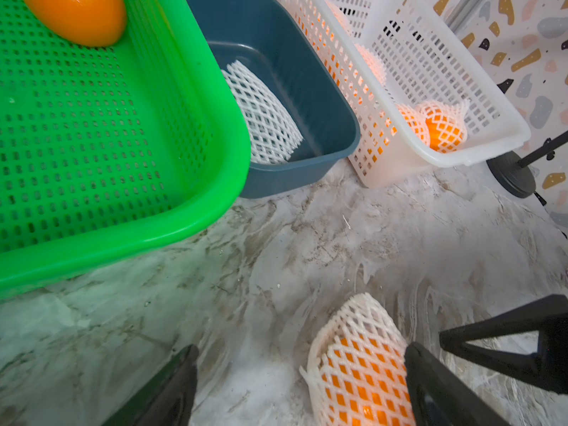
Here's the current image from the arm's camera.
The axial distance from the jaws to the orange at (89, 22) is 0.21 m.
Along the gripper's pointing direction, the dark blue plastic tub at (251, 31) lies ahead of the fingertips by 0.32 m.
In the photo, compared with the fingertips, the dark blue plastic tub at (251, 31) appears higher.
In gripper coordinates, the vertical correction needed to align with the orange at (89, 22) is 0.14 m up.
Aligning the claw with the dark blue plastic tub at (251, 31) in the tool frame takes 0.06 m left and 0.15 m up.
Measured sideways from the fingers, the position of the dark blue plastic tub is 0.06 m left.
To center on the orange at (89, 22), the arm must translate left.
